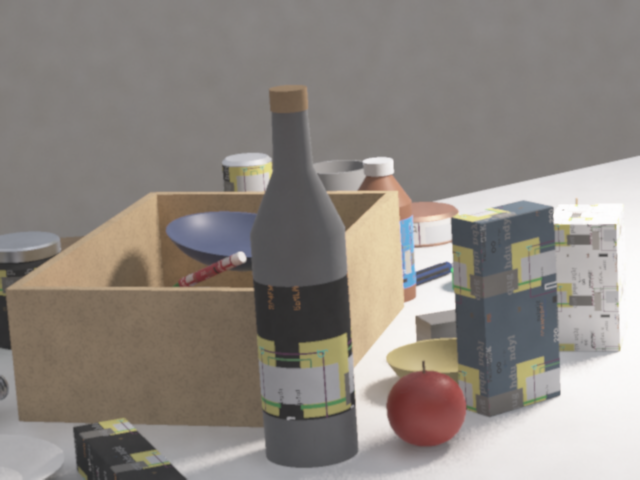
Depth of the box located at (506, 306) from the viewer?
The distance between the lens and the box located at (506, 306) is 1.83 m.
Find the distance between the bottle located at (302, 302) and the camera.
Seen from the camera, the bottle located at (302, 302) lies at a depth of 1.71 m.
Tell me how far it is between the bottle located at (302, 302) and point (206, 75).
Measured in 3D, the distance from the bottle located at (302, 302) to point (206, 75) is 3.69 m.
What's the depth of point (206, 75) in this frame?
The distance from the camera to point (206, 75) is 5.37 m.
